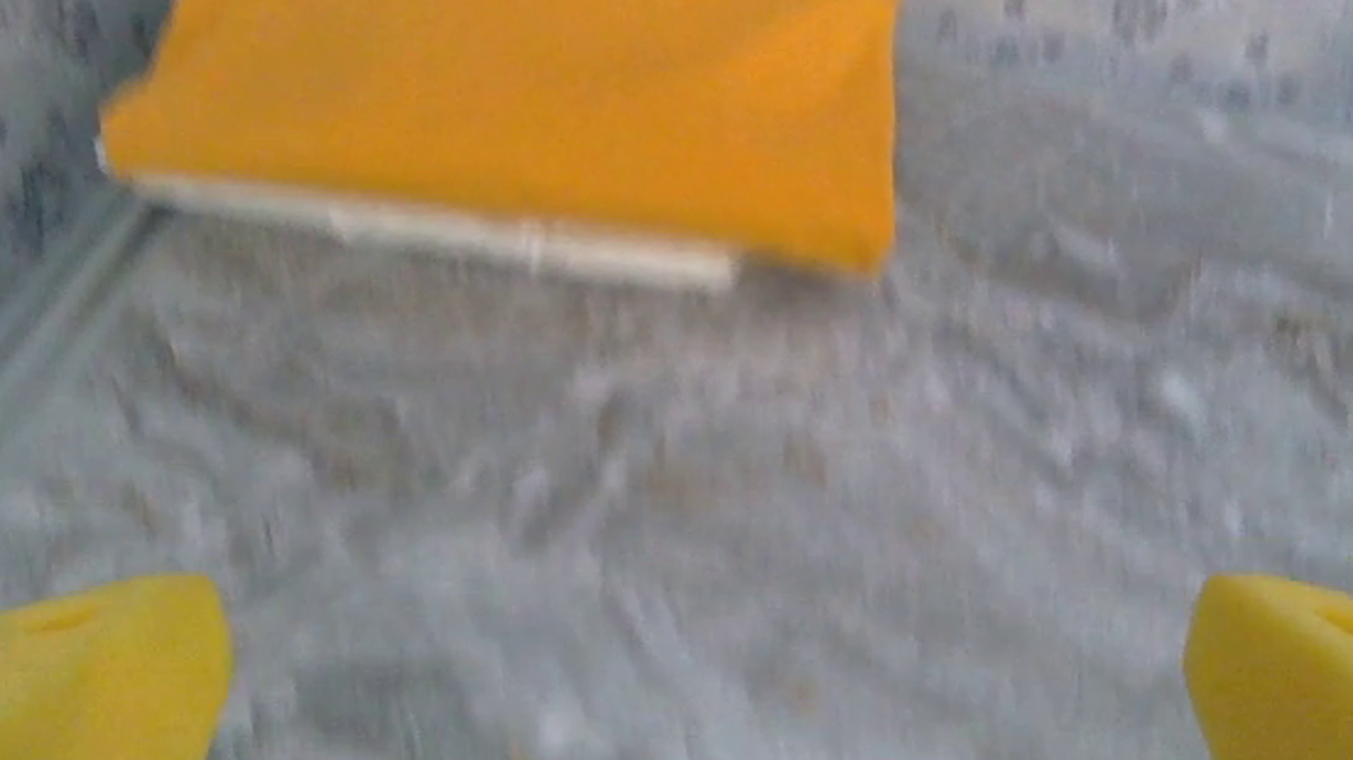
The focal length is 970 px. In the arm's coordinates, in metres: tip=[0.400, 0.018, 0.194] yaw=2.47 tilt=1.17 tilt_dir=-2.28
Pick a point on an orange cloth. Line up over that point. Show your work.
Orange cloth: at (501, 23)
Going straight down, the gripper lands: below the picture
Offset right in the picture ≈ -0.061 m
Offset up in the picture ≈ 0.252 m
Picture right, in the arm's axes = (cos(yaw), sin(yaw)) = (cos(2.47), sin(2.47)) = (-0.783, 0.622)
Picture up, in the arm's axes = (-sin(yaw), cos(yaw)) = (-0.622, -0.783)
Move = offset right · picture right + offset up · picture up = -0.061 · (-0.783, 0.622) + 0.252 · (-0.622, -0.783) = (-0.109, -0.235) m
New position = tip + move = (0.400, 0.018) + (-0.109, -0.235) = (0.291, -0.217) m
Length of the move = √((-0.109)² + (-0.235)²) = 0.259 m
Already lined up (within 0.02 m)? 0.259 ≥ 0.02, so no
